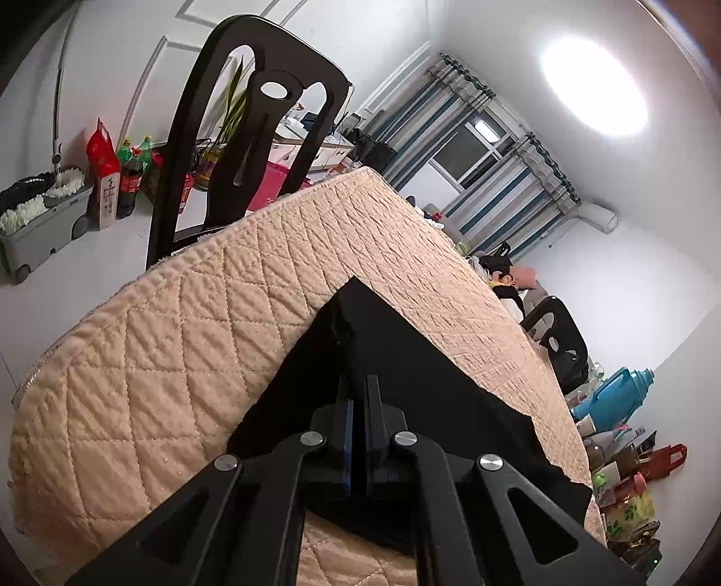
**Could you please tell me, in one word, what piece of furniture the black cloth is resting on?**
Table

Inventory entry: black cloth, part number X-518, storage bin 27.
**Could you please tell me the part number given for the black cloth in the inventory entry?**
The part number given for the black cloth is X-518.

**What's the z-distance of point column 225, row 285 from the camera? Tell me briefly.**
Estimated at 14.3 cm.

**What's the z-distance of point column 440, row 533 from the camera? Tell me briefly.**
Roughly 4.0 cm from the viewpoint.

**From the camera's point of view, is point column 590, row 326 or the beige quilted table cover @ column 180, row 338 farther away? Tell me briefly.**
Point column 590, row 326 is the farther one.

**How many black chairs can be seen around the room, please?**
There are two black chairs in view.

**Estimate the distance from the camera to point column 444, row 416. Tell me briefly.**
It's roughly 19.7 cm from the lens.

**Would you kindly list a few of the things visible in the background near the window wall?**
Striped curtains, a window, a white air conditioner

